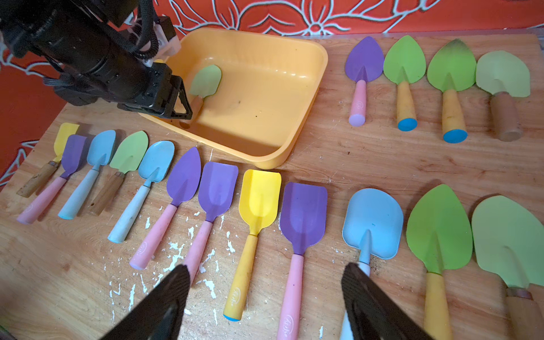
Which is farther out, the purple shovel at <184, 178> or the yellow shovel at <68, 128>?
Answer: the yellow shovel
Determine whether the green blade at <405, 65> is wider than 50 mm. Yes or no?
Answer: yes
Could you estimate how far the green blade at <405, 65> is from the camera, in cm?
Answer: ~37.1 cm
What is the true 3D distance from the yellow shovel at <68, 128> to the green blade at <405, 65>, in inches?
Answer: ~31.8 in
